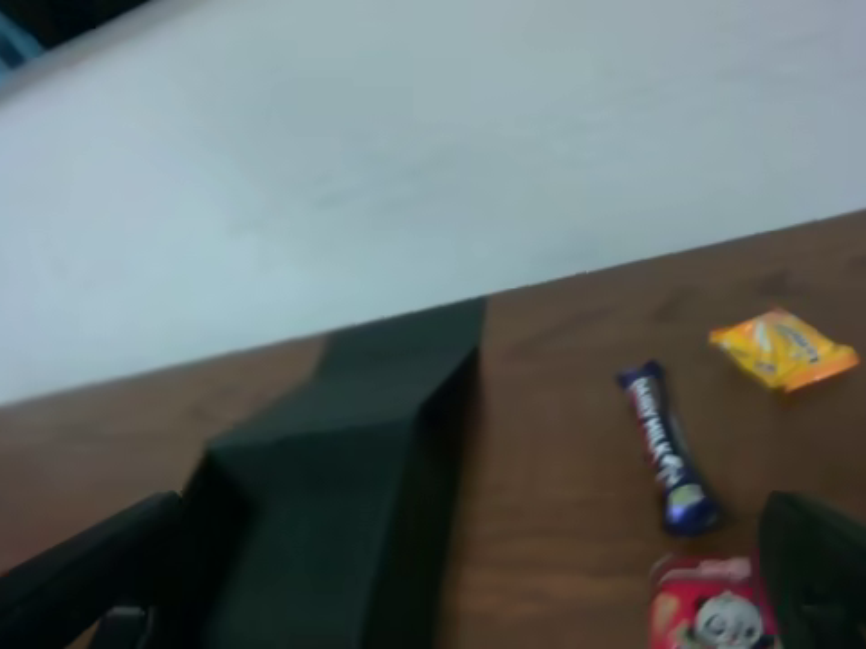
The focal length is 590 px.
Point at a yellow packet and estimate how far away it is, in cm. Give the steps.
Position in the image: (773, 345)
Opposite edges: (764, 383), (800, 320)
Apparent span = √((800 - 764)² + (383 - 320)²) = 73 px
Real span ≈ 5.2 cm
Distance = focal length × real span / apparent span = 590 × 5.2 / 73 = 42.0 cm
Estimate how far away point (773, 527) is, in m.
0.090
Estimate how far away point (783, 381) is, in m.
0.405
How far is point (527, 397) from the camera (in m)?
0.504
